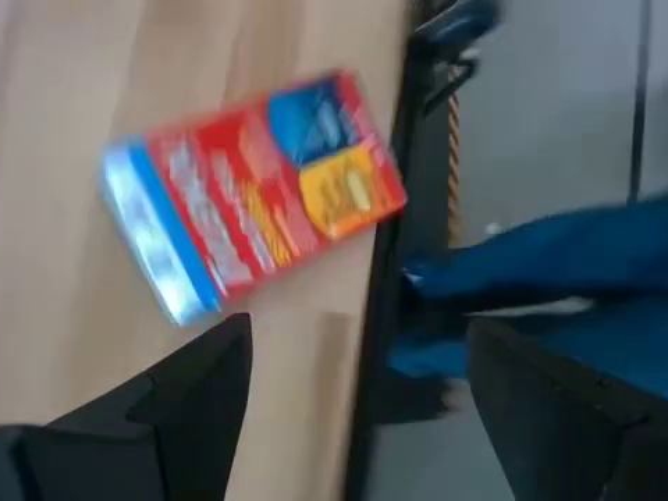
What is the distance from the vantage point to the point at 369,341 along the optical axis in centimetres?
23.1

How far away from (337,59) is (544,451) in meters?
0.208

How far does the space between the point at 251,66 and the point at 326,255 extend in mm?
97

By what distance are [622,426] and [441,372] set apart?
196mm

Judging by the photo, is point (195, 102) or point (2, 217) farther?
point (195, 102)

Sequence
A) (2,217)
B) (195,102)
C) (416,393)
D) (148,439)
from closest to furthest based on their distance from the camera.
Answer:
(148,439) → (2,217) → (195,102) → (416,393)

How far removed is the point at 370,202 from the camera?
0.215 m

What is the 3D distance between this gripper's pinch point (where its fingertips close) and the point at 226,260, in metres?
0.089

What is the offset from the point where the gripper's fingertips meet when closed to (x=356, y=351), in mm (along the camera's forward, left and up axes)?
(117, -5, -31)

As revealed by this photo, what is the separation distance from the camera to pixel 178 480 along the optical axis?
64 millimetres

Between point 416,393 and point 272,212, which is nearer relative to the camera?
point 272,212

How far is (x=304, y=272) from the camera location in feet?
0.713

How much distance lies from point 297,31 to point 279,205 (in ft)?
0.310

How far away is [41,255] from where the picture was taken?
0.556 ft

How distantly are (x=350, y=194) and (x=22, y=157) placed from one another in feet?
0.441

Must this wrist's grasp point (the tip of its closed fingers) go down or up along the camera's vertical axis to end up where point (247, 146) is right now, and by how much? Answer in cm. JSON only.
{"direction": "up", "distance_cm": 6.4}

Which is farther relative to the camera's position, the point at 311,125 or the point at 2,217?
the point at 311,125

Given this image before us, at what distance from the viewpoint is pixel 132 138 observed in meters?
0.187

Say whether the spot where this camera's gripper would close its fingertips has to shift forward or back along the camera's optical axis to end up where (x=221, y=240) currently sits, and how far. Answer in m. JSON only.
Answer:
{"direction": "forward", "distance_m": 0.072}

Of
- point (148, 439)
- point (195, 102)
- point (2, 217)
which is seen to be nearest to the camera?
point (148, 439)

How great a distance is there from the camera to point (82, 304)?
175mm

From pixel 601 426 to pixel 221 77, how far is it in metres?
0.198

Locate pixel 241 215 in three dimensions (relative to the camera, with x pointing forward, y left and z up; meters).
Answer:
(0.186, 0.039, 0.015)

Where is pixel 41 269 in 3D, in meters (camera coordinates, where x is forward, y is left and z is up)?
(0.169, 0.113, -0.007)

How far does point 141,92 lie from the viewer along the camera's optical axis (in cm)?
19.0

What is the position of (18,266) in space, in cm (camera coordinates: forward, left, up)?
(16.6, 12.0, -0.6)

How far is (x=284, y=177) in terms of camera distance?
0.197m
